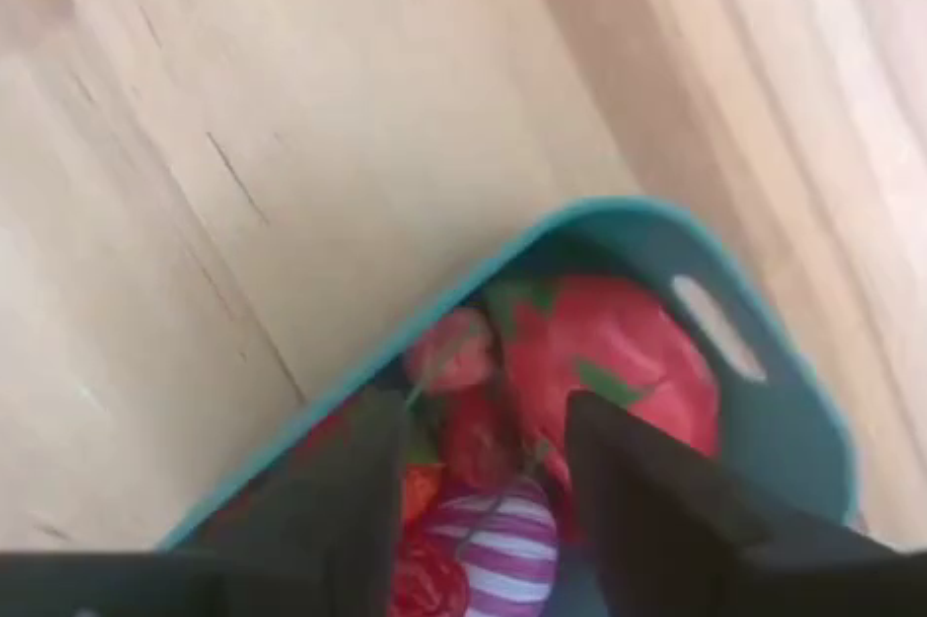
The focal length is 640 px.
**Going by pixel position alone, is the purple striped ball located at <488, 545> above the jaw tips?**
No.

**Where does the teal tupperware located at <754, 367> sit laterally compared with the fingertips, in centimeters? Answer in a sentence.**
Relative to the jaws, the side-to-side position of the teal tupperware located at <754, 367> is 6.1 cm right.

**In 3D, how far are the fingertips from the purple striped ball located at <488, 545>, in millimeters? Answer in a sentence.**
The Euclidean distance from the gripper fingertips to the purple striped ball located at <488, 545> is 50 mm.

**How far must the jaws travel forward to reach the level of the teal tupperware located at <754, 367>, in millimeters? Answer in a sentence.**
The approach depth from the fingertips to the teal tupperware located at <754, 367> is about 33 mm.

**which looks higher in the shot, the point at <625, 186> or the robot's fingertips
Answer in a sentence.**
The point at <625, 186> is higher in the shot.

